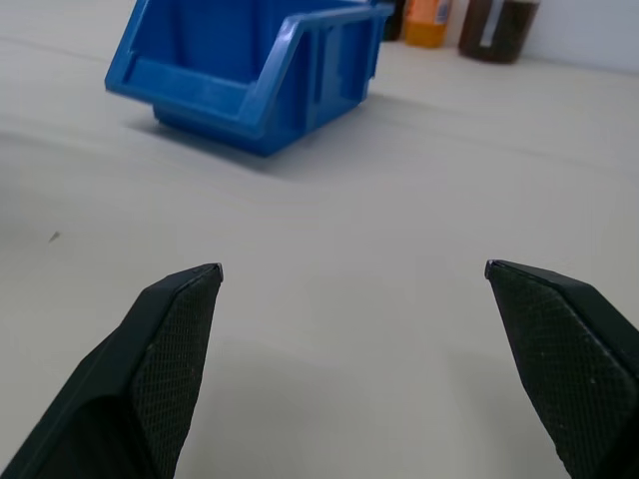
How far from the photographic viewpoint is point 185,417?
0.074 meters

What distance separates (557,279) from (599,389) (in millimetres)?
24

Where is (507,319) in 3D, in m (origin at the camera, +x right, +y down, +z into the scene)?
(0.046, 0.019, 0.093)

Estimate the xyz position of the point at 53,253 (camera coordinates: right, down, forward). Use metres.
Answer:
(-0.106, 0.006, 0.158)

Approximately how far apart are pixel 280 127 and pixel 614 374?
209 mm

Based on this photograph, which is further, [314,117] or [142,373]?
[314,117]

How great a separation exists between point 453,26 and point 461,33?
0.131 feet

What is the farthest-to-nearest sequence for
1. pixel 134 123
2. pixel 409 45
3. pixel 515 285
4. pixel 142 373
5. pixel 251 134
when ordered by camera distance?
pixel 409 45, pixel 134 123, pixel 251 134, pixel 515 285, pixel 142 373

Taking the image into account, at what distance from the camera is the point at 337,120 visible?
11.85 inches

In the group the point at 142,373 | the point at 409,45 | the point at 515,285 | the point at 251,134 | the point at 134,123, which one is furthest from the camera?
the point at 409,45

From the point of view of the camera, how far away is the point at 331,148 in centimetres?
26.1

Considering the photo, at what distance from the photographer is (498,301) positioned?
0.098 metres

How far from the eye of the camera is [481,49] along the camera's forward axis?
1.712ft

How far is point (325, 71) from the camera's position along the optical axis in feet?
0.832

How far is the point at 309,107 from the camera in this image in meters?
0.240

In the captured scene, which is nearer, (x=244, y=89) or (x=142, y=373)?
(x=142, y=373)

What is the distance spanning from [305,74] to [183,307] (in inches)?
7.43

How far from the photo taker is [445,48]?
0.574m

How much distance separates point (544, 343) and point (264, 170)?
180mm

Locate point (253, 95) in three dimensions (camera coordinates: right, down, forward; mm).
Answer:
(-32, -76, 208)

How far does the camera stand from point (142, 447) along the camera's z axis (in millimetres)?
60

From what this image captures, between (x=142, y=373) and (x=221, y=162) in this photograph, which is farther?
(x=221, y=162)
